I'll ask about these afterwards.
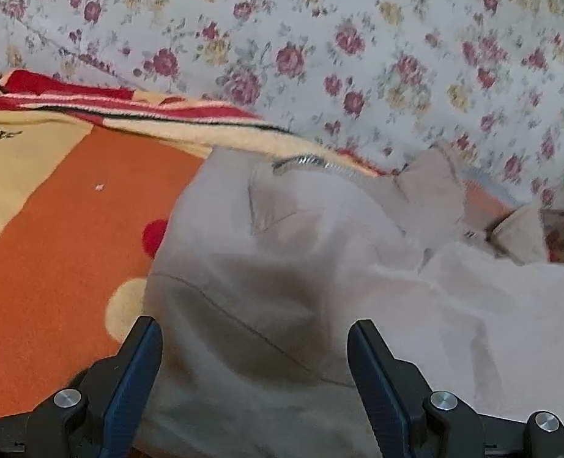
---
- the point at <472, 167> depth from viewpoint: 34.8 cm
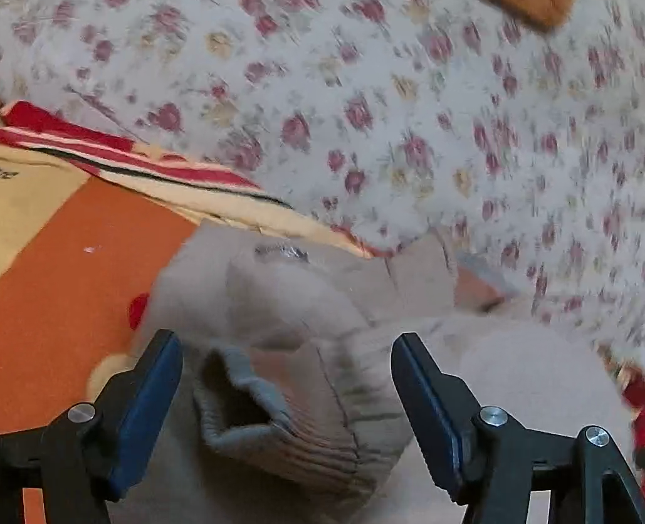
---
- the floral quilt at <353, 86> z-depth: 32.3 cm
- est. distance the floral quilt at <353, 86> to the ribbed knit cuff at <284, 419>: 29.6 cm
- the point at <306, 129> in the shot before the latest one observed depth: 33.5 cm
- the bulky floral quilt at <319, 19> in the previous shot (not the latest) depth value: 30.5 cm
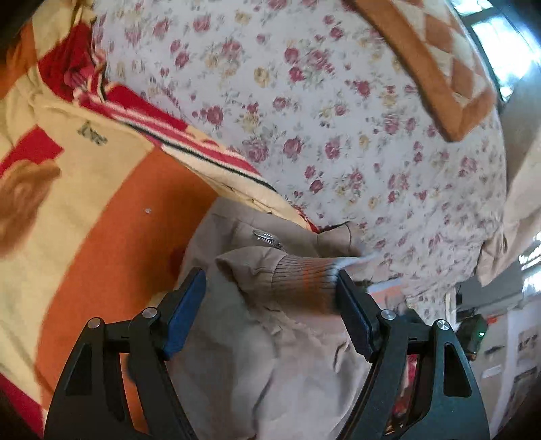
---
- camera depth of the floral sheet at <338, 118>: 25.6 cm
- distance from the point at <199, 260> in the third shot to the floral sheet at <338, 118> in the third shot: 25.2 cm
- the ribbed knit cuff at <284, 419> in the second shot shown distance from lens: 11.4 cm
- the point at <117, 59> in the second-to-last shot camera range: 27.6 cm
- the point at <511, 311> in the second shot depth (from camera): 34.1 cm
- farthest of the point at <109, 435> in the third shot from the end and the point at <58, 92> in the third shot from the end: The point at <58, 92> in the third shot from the end
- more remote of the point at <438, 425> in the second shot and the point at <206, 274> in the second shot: The point at <206, 274> in the second shot
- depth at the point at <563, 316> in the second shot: 43.7 cm
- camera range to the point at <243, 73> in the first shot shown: 31.3 cm
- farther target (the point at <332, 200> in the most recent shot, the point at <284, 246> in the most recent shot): The point at <332, 200> in the most recent shot
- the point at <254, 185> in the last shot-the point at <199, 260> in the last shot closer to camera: The point at <199, 260> in the last shot
